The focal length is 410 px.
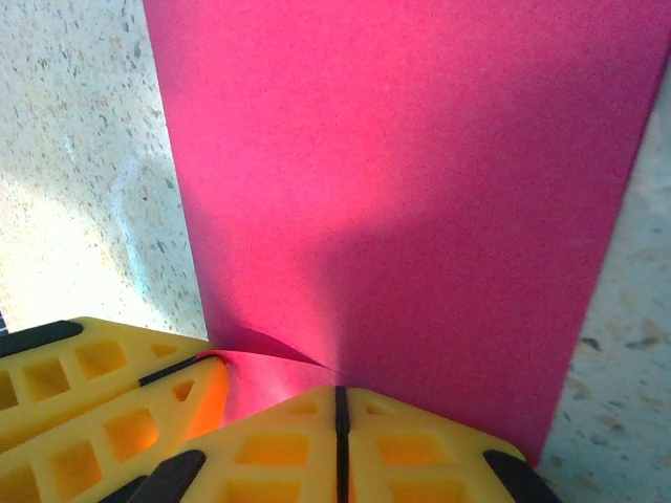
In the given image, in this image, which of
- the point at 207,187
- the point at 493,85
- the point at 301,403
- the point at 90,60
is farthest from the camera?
the point at 90,60

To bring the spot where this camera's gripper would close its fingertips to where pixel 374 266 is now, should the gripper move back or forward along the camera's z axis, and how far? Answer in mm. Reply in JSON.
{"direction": "back", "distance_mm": 19}

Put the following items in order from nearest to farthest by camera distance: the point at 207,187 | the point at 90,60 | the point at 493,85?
the point at 493,85 → the point at 207,187 → the point at 90,60

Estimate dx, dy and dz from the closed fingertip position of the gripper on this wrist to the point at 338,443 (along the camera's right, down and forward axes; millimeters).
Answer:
(-1, -3, -25)

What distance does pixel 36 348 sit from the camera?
10.0 centimetres

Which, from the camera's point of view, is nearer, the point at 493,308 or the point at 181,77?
the point at 493,308

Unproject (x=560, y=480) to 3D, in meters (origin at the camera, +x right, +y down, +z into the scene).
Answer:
(0.035, 0.035, 0.064)

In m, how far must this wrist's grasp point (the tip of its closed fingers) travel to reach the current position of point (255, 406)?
0.040

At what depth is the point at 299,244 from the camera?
8.6cm

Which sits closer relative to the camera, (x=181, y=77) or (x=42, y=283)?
(x=181, y=77)

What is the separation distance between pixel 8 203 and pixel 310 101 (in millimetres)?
306

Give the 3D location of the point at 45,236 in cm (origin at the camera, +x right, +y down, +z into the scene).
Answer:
(-17.3, -1.2, 24.1)

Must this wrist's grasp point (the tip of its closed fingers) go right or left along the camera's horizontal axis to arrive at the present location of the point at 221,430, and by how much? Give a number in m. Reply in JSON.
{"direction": "left", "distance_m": 0.021}

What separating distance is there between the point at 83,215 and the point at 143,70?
0.325 feet

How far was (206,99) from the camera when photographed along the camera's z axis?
0.093 metres

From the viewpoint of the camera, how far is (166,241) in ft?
0.430

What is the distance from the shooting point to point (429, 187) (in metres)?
0.062

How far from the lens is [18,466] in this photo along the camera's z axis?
3.13 inches

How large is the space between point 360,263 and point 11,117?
231 mm

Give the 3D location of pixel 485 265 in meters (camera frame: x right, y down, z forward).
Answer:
(0.022, 0.001, 0.060)

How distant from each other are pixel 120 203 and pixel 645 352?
15.5 centimetres

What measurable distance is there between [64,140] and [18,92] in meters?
0.050

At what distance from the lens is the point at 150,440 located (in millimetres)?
99

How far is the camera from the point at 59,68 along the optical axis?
0.147m

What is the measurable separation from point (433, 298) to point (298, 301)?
3.5 cm

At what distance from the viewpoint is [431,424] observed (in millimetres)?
70
